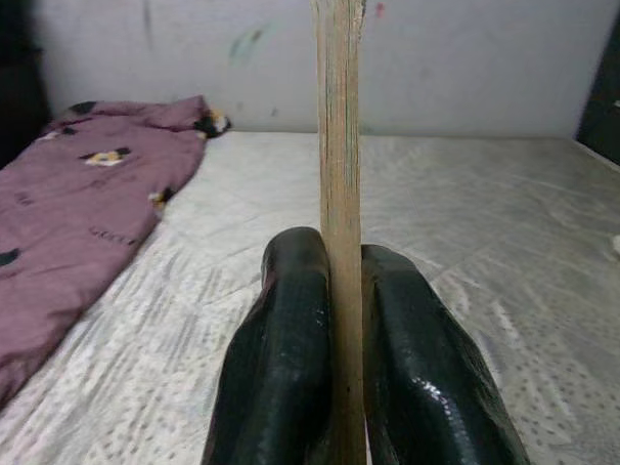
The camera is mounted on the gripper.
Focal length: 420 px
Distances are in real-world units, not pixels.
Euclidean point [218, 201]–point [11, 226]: 41.3 cm
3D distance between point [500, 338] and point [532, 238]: 34.2 cm
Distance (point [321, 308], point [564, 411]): 57.7 cm
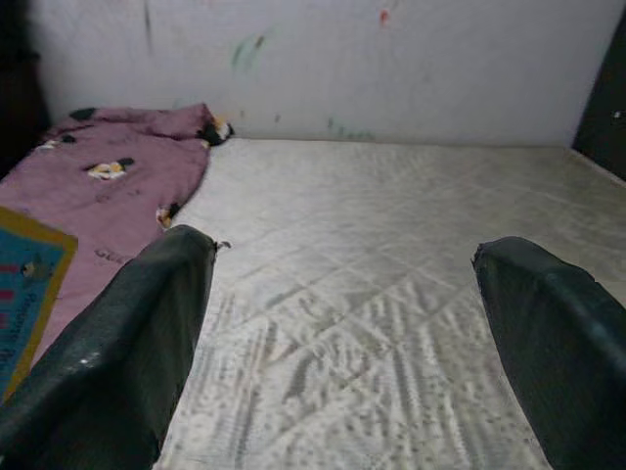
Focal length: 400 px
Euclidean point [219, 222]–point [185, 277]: 85.0 cm
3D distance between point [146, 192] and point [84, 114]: 57.3 cm
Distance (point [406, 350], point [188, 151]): 87.0 cm
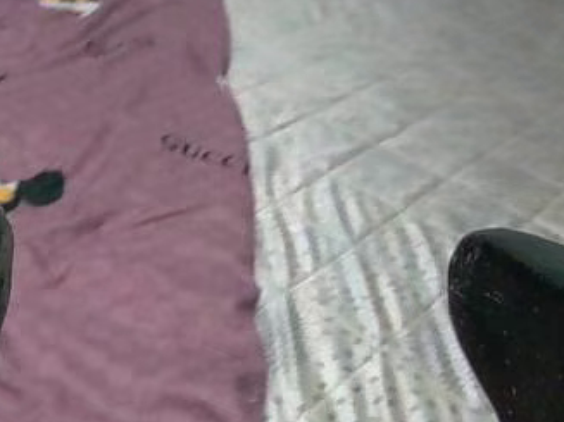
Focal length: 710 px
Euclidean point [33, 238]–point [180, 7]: 55.0 cm
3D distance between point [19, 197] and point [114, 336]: 19.6 cm
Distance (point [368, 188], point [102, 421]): 42.6 cm
